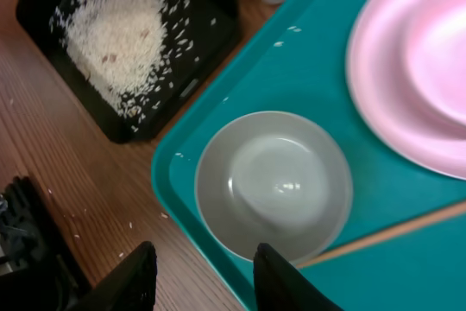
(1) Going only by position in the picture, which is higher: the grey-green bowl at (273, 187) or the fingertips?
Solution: the grey-green bowl at (273, 187)
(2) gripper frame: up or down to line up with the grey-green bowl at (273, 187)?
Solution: down
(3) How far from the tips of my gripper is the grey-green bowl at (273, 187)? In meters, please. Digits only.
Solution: 0.179
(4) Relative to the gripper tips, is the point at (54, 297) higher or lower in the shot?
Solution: lower
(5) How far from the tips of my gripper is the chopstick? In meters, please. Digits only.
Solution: 0.210
